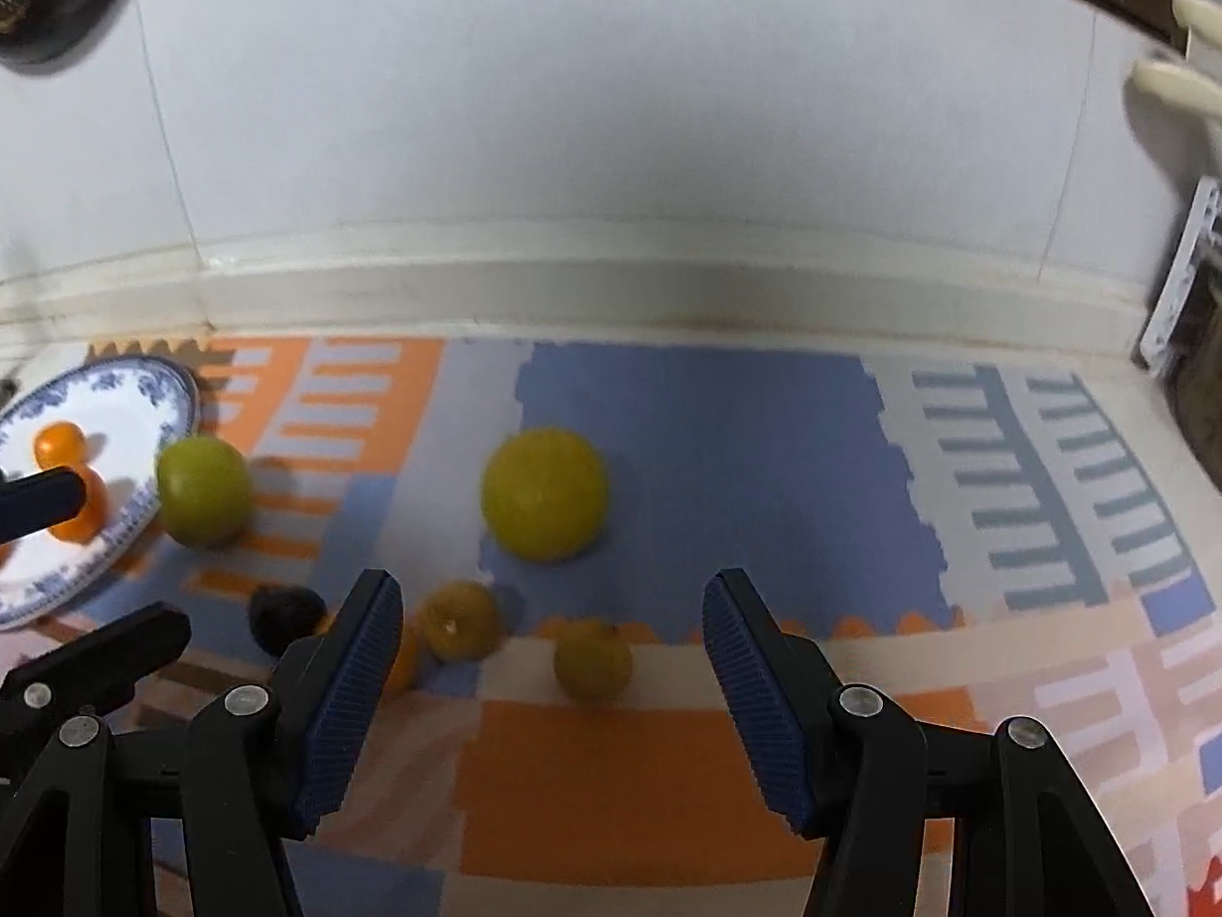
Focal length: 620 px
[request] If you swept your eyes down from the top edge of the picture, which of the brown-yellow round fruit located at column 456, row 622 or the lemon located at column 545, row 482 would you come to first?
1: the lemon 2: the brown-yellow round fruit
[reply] 1: the lemon
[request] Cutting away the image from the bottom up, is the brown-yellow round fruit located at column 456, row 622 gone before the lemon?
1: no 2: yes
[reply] 2: yes
